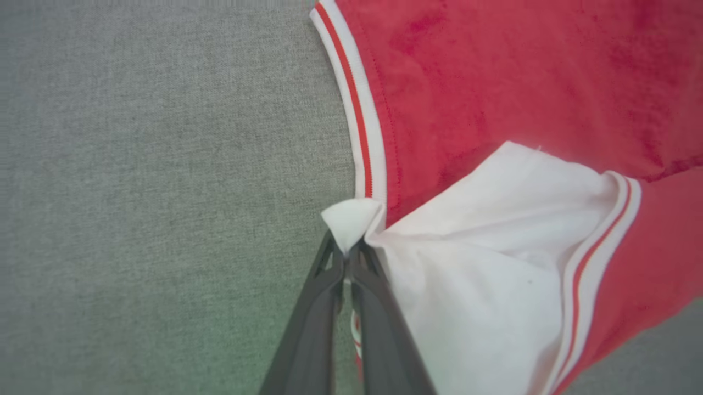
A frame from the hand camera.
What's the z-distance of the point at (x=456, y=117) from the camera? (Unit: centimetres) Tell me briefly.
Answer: The depth of the point at (x=456, y=117) is 13.0 cm.
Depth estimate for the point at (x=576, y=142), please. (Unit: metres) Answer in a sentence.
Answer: From where the picture was taken, the point at (x=576, y=142) is about 0.130 m away.
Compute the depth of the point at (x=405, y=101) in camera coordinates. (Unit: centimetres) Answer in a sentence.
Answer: Looking through the camera, the point at (x=405, y=101) is about 12.9 cm away.
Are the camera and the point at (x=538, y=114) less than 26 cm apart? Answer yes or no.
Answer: Yes.
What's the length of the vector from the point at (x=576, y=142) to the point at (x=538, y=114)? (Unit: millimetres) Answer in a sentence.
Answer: A straight line from the point at (x=576, y=142) to the point at (x=538, y=114) would be 23 mm long.
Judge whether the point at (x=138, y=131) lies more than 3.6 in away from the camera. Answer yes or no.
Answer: Yes.
